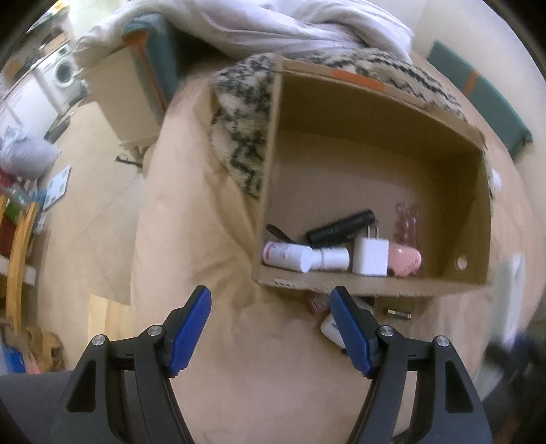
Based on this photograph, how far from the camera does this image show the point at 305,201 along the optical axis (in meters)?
0.250

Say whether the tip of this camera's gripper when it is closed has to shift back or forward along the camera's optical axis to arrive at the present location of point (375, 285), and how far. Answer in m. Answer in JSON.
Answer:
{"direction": "forward", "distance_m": 0.046}

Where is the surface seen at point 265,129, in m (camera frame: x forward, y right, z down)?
(0.244, -0.006, -0.130)

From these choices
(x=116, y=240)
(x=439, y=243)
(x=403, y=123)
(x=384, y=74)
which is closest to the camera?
(x=403, y=123)

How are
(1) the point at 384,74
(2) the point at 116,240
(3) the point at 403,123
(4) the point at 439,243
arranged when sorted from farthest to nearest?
(2) the point at 116,240 → (1) the point at 384,74 → (4) the point at 439,243 → (3) the point at 403,123

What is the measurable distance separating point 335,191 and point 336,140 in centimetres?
7.3

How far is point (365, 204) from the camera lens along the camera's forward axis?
250mm

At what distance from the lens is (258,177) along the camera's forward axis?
0.821ft

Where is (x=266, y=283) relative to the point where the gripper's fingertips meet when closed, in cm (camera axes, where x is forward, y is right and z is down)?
(1.5, -0.3, 0.1)

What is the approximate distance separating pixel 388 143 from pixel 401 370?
0.278 m

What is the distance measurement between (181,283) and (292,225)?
14.7cm

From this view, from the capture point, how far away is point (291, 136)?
254 millimetres

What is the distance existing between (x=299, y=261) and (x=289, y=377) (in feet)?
0.428

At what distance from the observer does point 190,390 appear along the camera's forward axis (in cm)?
17.6

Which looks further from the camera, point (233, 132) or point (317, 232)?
point (233, 132)

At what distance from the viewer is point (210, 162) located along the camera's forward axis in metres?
0.286

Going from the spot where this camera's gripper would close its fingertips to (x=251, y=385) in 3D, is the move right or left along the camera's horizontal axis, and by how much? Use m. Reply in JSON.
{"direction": "left", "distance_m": 0.021}

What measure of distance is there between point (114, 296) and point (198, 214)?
2.327 feet

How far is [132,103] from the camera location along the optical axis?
0.523 meters

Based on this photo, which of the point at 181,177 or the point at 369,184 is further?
the point at 181,177

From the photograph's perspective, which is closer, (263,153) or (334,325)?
(334,325)

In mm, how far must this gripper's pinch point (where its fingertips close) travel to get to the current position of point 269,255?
91

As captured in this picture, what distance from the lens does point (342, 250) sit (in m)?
0.226

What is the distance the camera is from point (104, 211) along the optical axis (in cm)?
75.9

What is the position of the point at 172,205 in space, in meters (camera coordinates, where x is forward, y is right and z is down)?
(0.262, -0.133, -0.036)

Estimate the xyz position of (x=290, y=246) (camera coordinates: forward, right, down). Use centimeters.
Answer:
(21.5, 2.0, 1.5)

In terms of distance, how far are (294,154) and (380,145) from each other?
0.125 metres
